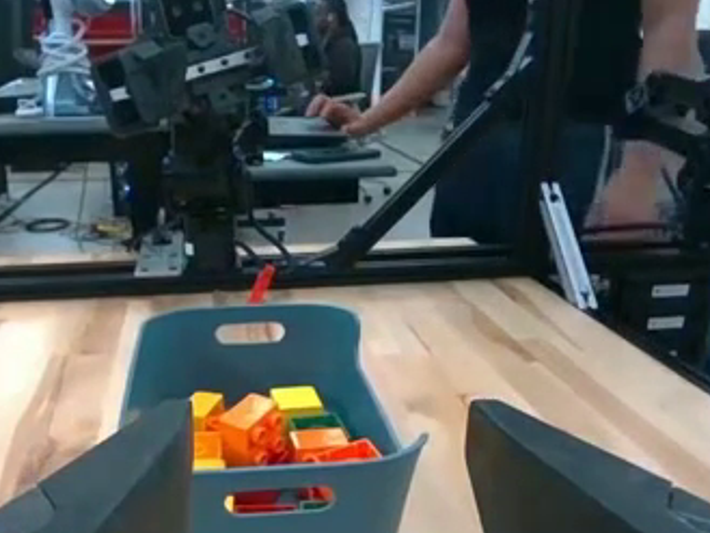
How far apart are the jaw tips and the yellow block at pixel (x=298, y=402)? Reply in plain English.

Around 345 mm, I'd say.

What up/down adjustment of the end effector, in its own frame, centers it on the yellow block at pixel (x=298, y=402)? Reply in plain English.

It's 158 mm down in the gripper's frame.

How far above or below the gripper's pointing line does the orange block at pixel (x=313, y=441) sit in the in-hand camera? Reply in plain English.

157 mm down.

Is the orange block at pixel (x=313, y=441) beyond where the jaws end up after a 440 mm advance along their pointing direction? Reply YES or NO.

NO

